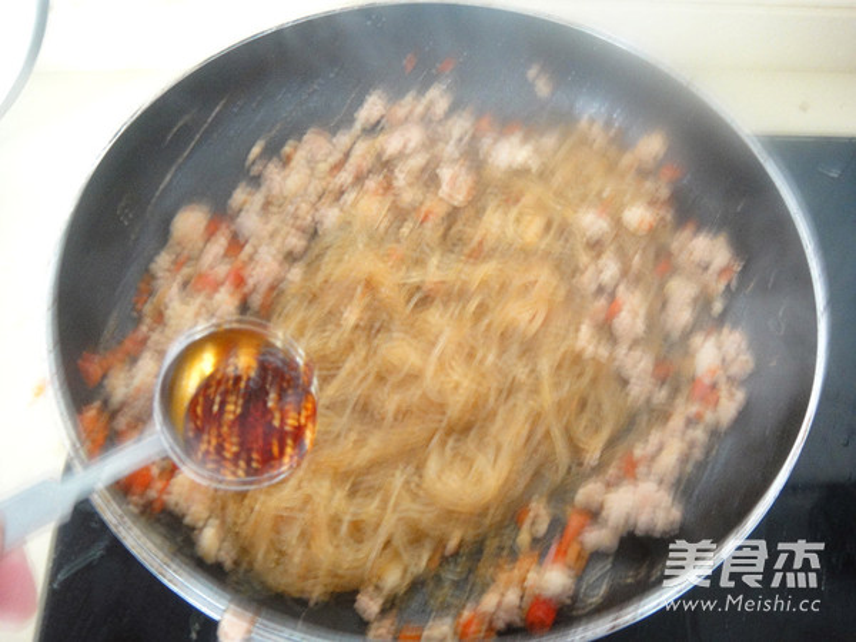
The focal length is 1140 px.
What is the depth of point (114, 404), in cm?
30.3
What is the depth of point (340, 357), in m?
0.316
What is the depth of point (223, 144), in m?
0.338
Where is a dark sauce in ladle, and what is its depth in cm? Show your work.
Location: (240, 405)
Opposite edges: (218, 328), (261, 482)
Span in pixels = √((261 − 218)² + (482 − 328)²) = 160 px
True span ≈ 4.1 cm
Depth = focal length × true span / span in pixels = 1140 × 4.1 / 160 = 29.2 cm
